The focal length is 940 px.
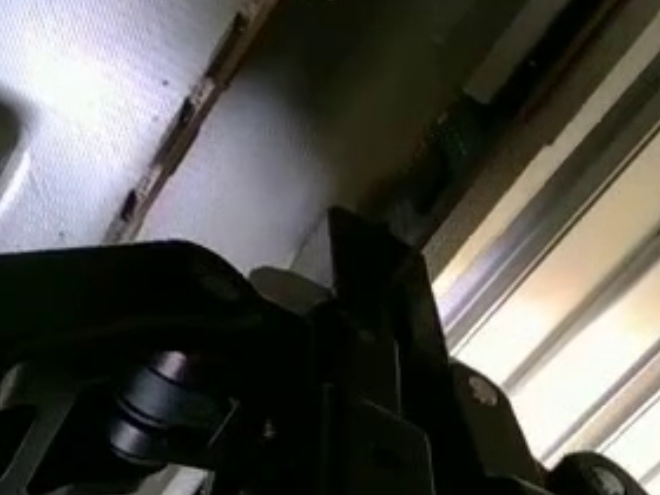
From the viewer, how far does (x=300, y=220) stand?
0.16 meters

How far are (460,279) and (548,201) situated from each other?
0.068ft

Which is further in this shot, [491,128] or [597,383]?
[597,383]

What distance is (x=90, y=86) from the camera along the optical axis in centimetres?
15.0

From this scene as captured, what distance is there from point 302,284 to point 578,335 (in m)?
0.07

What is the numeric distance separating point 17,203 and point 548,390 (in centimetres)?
10.6

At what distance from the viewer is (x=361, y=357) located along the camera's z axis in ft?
0.36

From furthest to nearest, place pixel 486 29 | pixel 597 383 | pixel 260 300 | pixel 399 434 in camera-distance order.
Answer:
pixel 597 383, pixel 486 29, pixel 260 300, pixel 399 434

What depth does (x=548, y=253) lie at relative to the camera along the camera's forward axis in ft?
0.56

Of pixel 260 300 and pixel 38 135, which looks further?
pixel 38 135

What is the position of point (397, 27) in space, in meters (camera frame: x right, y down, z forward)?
(0.010, -0.034, 0.146)

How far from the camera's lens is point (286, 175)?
157mm

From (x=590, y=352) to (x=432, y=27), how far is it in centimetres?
7.2

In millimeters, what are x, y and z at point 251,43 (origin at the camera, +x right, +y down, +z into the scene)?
(-12, -32, 147)

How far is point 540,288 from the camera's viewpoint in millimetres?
173

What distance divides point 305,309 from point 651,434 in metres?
0.10

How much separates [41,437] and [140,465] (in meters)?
0.02

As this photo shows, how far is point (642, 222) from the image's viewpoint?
167mm

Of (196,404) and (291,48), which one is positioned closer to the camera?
(196,404)

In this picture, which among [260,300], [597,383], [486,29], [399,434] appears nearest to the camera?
[399,434]

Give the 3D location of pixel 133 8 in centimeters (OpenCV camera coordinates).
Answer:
(-3.0, -3.6, 14.5)

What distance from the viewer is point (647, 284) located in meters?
0.17

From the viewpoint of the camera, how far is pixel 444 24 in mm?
146
